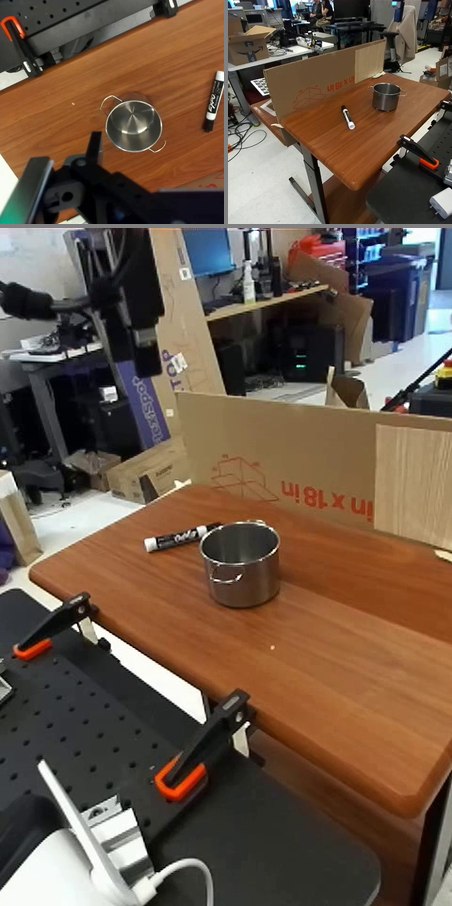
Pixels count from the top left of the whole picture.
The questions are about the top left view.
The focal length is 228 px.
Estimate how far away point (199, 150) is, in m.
0.487
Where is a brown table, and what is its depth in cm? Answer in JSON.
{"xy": [191, 46], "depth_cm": 41.6}
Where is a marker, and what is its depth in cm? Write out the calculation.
Position in the image: (215, 96)
Edges: (206, 131), (222, 71)
Size in the image = √((222 − 206)² + (131 − 71)²) = 62 px
Physical size ≈ 12.3 cm
Depth = focal length × physical size ÷ size in the image = 228 × 12.3 ÷ 62 = 45.2 cm
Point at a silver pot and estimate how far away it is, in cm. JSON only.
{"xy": [133, 126], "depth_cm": 46.0}
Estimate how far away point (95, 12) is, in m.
0.409
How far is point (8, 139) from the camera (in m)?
0.468
